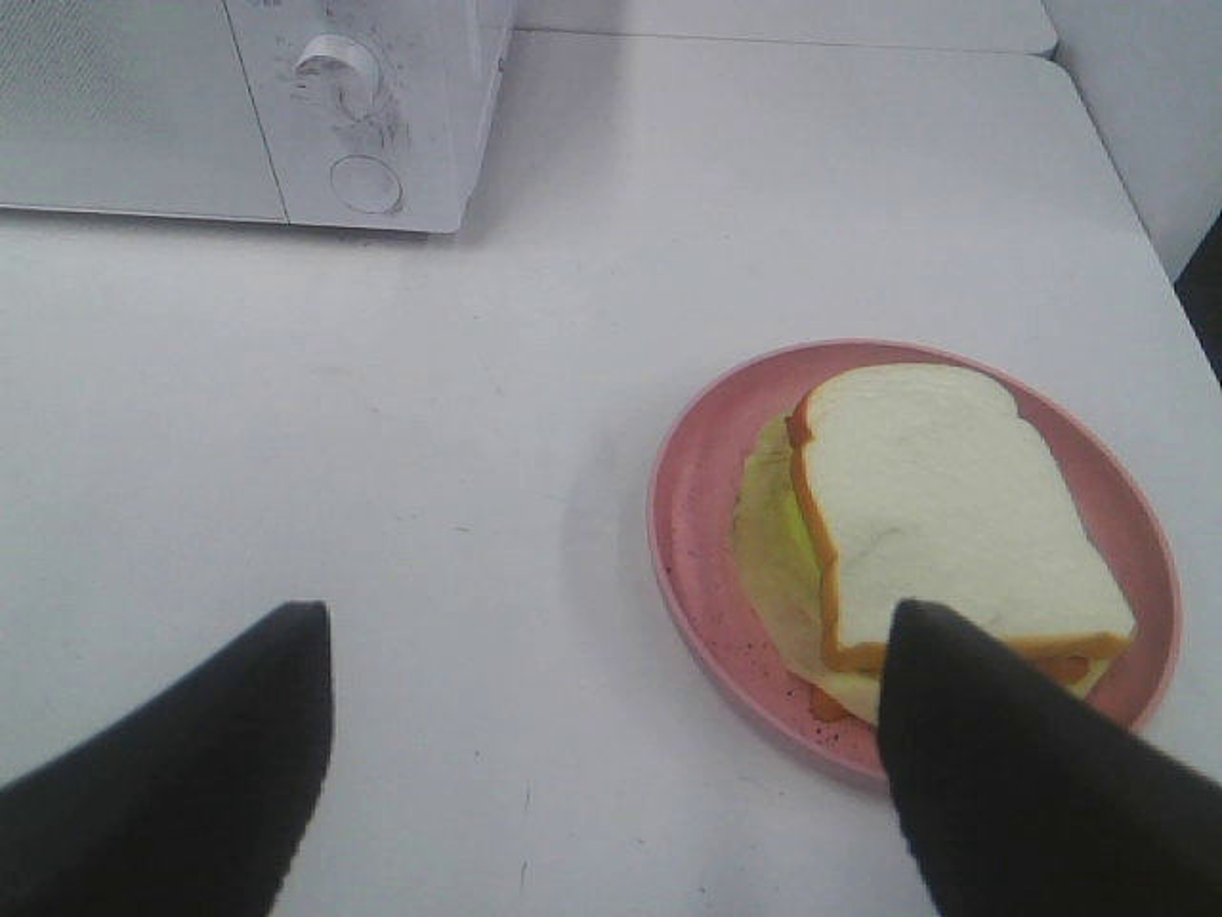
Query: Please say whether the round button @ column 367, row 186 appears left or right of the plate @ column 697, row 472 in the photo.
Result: Left.
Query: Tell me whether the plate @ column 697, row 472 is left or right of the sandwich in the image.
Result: Left.
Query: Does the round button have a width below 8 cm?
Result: Yes.
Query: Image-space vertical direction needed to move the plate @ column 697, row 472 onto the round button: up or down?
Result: Up.
